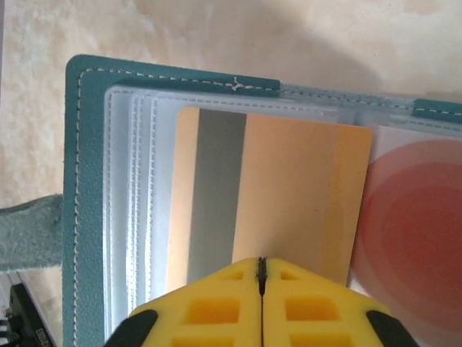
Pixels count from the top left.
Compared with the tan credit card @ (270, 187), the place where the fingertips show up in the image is lower.
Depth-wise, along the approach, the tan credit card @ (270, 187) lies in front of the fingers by 0.01 m.
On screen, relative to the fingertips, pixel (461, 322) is lower.
